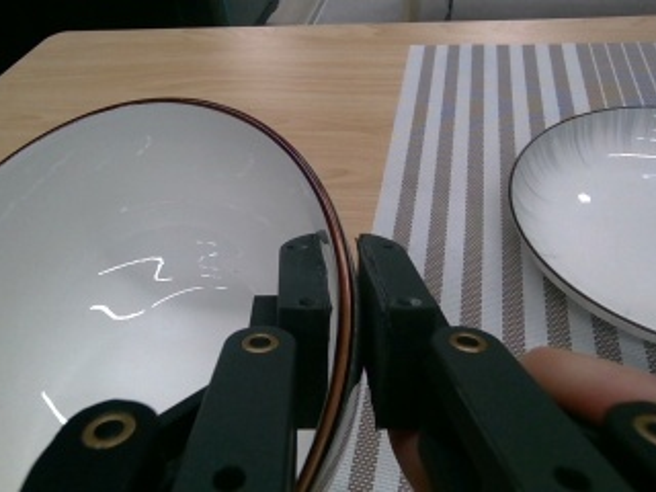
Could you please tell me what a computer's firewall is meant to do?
Block unwanted network traffic
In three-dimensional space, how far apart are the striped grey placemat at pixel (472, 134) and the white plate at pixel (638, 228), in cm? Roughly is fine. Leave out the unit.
13
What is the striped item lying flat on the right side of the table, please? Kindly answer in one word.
Placemat
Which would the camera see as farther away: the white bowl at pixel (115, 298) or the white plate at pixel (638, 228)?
white plate
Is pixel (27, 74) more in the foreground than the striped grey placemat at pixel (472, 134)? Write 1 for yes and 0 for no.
0
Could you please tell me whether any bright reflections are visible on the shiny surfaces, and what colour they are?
Yes, white reflections
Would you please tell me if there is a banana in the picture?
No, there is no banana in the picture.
